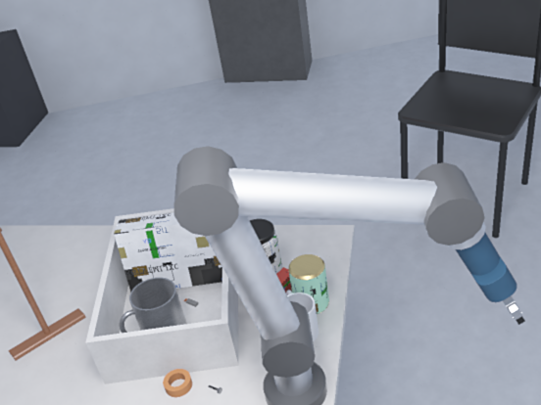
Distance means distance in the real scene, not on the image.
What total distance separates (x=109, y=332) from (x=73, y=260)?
0.346m

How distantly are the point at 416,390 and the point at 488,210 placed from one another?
0.947 metres

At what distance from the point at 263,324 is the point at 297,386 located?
169mm

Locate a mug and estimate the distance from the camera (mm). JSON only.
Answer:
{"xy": [152, 298], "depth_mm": 1389}

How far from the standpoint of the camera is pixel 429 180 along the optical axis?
3.250 feet

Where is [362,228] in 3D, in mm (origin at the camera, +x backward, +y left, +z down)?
(-2671, -370, 105)

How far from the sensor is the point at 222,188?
0.884 m

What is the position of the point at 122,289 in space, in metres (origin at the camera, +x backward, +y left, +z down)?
(-1.468, 0.321, 0.188)

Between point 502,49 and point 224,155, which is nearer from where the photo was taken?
point 224,155

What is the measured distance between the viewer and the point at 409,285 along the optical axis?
7.798ft

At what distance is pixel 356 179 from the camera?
957 millimetres

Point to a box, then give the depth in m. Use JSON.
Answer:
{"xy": [165, 252], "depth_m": 1.434}

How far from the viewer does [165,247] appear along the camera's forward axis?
1.429 meters

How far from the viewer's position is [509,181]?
9.136 feet

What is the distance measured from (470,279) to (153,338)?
146.0 cm

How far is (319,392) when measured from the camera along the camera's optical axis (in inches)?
46.09

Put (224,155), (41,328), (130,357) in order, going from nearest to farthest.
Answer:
(224,155) → (130,357) → (41,328)

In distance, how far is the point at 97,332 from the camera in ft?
4.164

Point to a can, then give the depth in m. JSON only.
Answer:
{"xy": [310, 279], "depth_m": 1.305}

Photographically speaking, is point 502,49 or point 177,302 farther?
point 502,49
